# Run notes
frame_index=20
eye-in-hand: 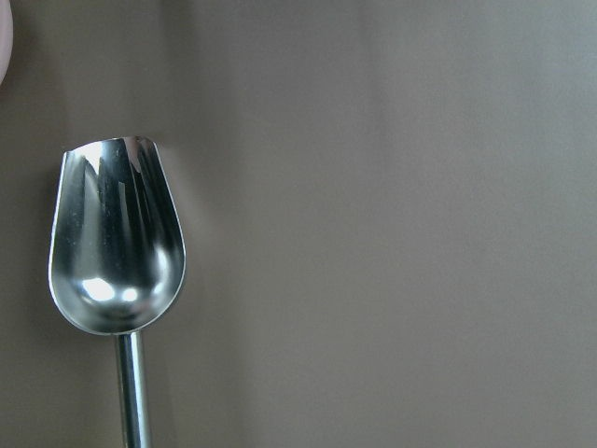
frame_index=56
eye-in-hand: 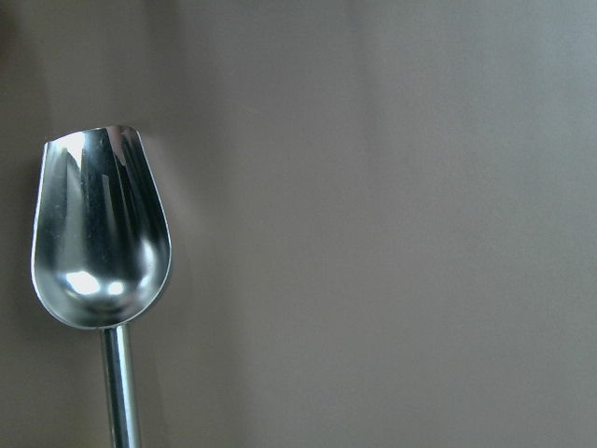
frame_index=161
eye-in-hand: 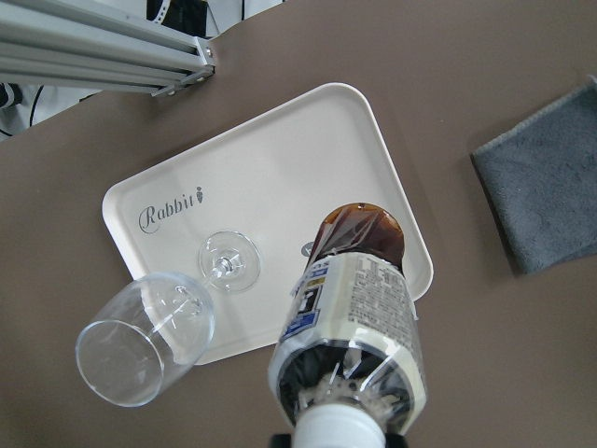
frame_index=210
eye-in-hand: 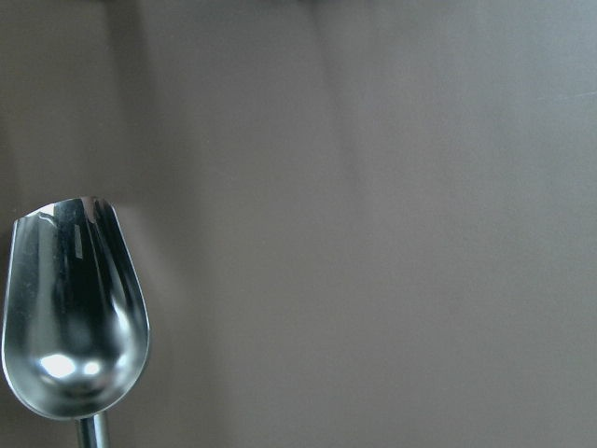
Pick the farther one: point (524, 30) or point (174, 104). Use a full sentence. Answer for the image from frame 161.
Of point (524, 30) and point (174, 104), the one with the larger depth is point (174, 104).
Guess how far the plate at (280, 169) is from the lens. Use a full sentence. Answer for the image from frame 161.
The plate at (280, 169) has a depth from the camera of 42.8 centimeters.
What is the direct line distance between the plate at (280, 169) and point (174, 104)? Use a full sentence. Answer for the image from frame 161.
The distance from the plate at (280, 169) to point (174, 104) is 12.6 centimeters.
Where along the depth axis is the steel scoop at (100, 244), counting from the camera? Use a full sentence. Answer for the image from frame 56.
In camera coordinates, the steel scoop at (100, 244) has a depth of 31.3 centimeters.
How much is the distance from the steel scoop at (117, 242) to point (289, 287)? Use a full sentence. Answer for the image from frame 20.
The 3D distance between the steel scoop at (117, 242) and point (289, 287) comes to 13.5 centimeters.
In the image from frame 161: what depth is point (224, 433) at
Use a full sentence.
Point (224, 433) lies at roughly 52.1 centimeters from the camera.
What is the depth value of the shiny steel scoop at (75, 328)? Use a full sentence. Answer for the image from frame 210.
The shiny steel scoop at (75, 328) is at a depth of 29.9 centimeters.
